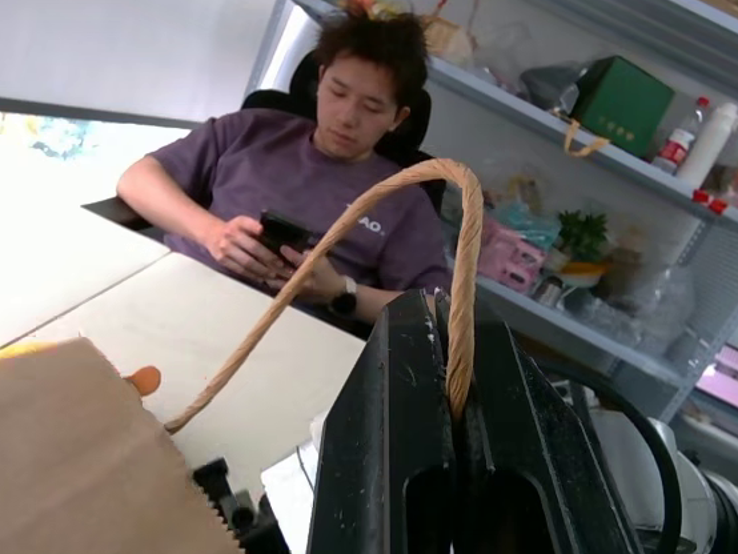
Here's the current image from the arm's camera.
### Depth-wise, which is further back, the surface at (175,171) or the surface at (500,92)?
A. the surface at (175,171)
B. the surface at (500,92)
B

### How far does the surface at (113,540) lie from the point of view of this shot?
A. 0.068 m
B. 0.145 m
B

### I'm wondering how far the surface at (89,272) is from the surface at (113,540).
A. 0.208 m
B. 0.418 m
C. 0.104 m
B

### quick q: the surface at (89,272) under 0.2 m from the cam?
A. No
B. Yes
A

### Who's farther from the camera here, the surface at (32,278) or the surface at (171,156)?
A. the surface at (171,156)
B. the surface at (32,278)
A

